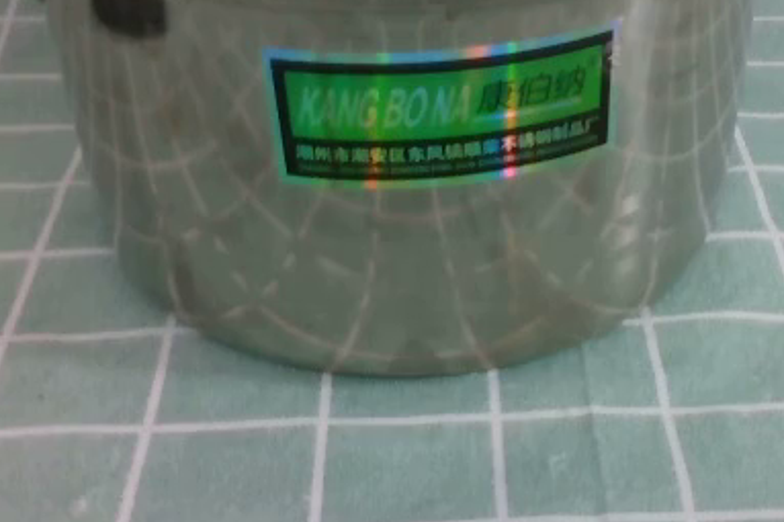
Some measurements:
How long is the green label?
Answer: I'd say 84 mm.
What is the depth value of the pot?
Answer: Estimated at 306 mm.
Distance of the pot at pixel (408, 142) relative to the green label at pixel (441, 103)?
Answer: The distance is about 14 mm.
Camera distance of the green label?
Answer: Estimated at 300 mm.
